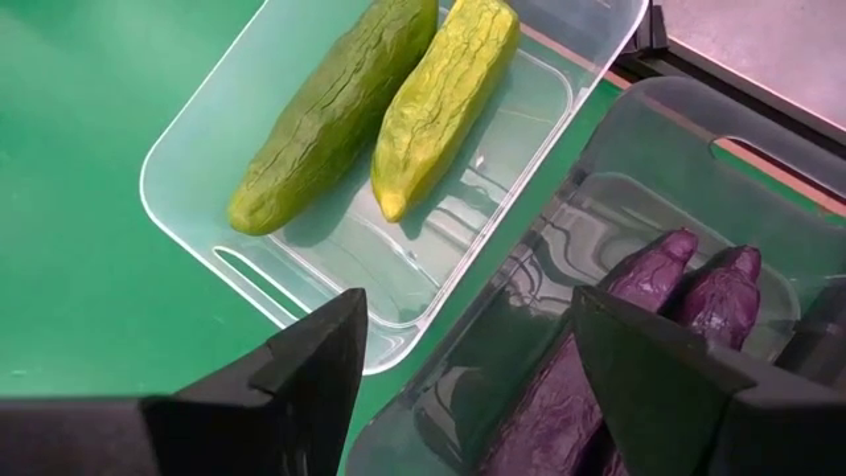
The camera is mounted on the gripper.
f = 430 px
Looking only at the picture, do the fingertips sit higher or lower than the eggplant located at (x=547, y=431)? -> Higher
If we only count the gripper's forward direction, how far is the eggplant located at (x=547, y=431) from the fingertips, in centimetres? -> Approx. 3.8 cm
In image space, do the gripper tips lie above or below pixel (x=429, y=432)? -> Above
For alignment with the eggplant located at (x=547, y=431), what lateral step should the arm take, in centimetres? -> 4.1 cm right
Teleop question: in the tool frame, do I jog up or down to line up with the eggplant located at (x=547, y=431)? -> Down
